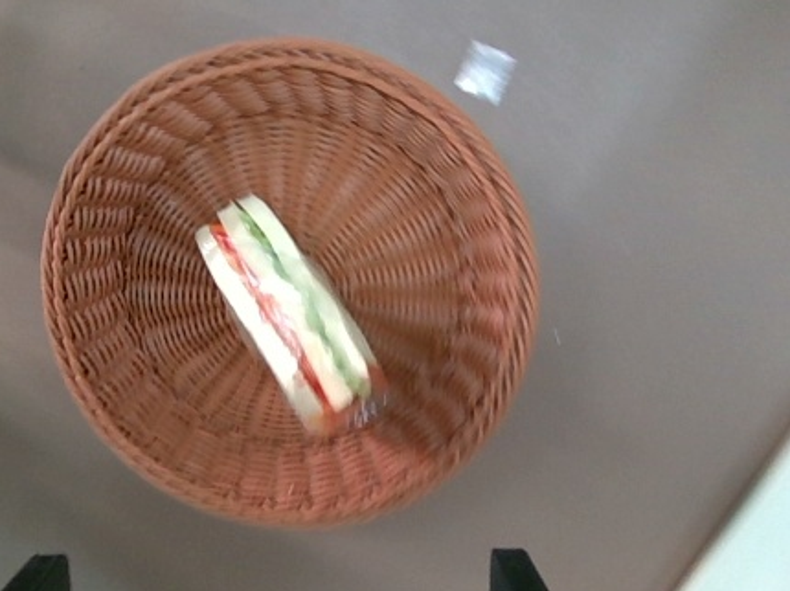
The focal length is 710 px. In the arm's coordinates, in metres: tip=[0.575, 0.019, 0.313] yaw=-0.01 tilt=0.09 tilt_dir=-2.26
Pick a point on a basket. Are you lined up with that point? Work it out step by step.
Basket: pixel (122, 200)
Where the gripper would land: (329, 293)
Gap right in the picture ≈ -0.131 m
Gap up in the picture ≈ 0.047 m
Picture right, in the arm's axes = (cos(yaw), sin(yaw)) = (cos(-0.01), sin(-0.01)) = (1.000, -0.010)
Picture up, in the arm's axes = (-sin(yaw), cos(yaw)) = (0.010, 1.000)
Move = gap right * picture right + gap up * picture up = -0.131 * (1.000, -0.010) + 0.047 * (0.010, 1.000) = (-0.131, 0.048) m
New position = tip + move = (0.575, 0.019) + (-0.131, 0.048) = (0.444, 0.067) m
Length of the move = sqrt((-0.131)^2 + 0.048^2) = 0.140 m
Lined up (within 0.02 m)? 0.140 >= 0.02, so no
